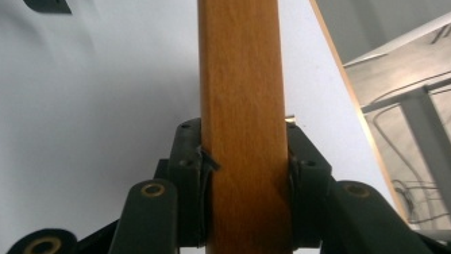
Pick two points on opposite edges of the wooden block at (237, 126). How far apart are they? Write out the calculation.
Physical size ≈ 2.4 cm
Endpoints: (202, 128), (284, 125)
Apparent size = √((284 − 202)² + (128 − 125)²) = 82 px
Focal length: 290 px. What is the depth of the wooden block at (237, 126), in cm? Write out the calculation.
Depth = focal length × physical size ÷ apparent size = 290 × 2.4 ÷ 82 = 8.5 cm
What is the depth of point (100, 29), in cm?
21.8
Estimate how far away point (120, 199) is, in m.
0.194
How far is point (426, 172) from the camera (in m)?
2.313
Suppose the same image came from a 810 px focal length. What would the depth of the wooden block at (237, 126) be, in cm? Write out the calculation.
Depth = focal length × physical size ÷ apparent size = 810 × 2.4 ÷ 82 = 23.7 cm
